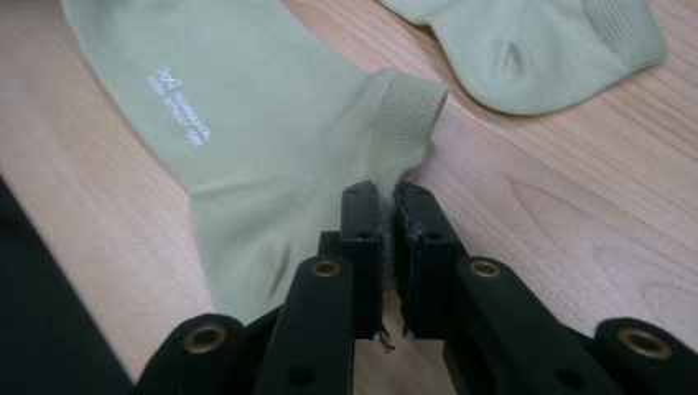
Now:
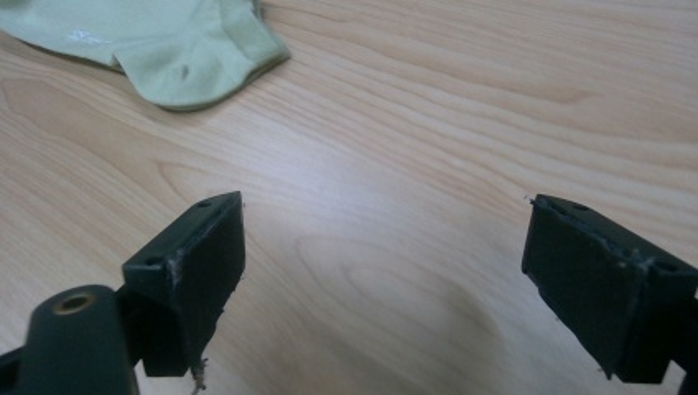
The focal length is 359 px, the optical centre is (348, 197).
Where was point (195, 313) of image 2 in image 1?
on the gripper
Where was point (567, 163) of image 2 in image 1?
out of view
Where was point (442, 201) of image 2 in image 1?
out of view
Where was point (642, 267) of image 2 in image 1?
on the gripper
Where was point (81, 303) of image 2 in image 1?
on the gripper
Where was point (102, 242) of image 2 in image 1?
hidden
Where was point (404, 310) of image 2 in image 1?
out of view
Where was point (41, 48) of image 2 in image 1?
out of view
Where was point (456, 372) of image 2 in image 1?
out of view
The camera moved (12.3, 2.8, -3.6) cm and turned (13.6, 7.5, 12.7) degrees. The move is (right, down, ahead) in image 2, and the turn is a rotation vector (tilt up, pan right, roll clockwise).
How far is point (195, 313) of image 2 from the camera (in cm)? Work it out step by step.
Same point in image 1: it moves with the camera, so can't triangulate
Depth: about 7.1 cm
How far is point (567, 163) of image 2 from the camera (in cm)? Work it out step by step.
Same point in image 1: out of view, so can't triangulate
Depth: about 14.6 cm
